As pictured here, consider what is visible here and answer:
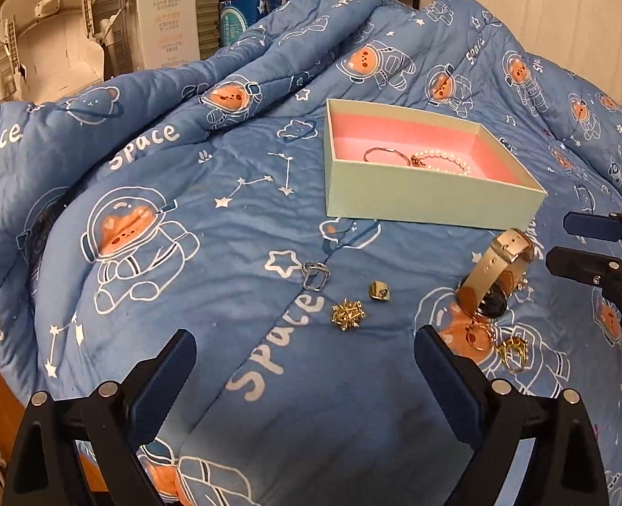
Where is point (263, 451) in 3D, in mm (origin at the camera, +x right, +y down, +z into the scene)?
(-19, 84, 97)

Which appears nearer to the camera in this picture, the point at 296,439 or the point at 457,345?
the point at 296,439

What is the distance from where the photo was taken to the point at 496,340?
14.4 centimetres

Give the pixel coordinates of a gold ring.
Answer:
[380, 291]

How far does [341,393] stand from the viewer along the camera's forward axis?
0.120 m

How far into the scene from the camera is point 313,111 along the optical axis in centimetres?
35.6

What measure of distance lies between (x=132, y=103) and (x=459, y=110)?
46.4 centimetres

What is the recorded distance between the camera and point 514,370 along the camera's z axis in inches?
5.02

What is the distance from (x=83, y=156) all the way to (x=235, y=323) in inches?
7.79

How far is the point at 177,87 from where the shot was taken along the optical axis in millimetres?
240

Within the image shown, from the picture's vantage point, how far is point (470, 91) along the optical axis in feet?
1.221

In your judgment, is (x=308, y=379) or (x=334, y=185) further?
(x=334, y=185)

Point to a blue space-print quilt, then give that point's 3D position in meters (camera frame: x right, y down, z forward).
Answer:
(167,261), at (-0.088, 0.006, 0.159)

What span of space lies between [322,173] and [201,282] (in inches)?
6.13

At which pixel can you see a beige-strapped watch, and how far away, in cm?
[491, 271], 13.9 cm

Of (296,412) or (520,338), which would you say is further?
(520,338)

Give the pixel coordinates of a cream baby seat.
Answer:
[52,44]

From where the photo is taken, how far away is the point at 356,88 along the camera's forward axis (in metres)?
0.344

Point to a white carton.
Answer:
(167, 15)

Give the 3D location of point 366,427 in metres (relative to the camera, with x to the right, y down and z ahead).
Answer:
(0.025, 0.078, 0.108)

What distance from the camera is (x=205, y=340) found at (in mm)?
132

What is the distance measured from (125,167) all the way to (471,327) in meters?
0.286

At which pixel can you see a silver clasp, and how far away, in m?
(316, 272), 0.175 m
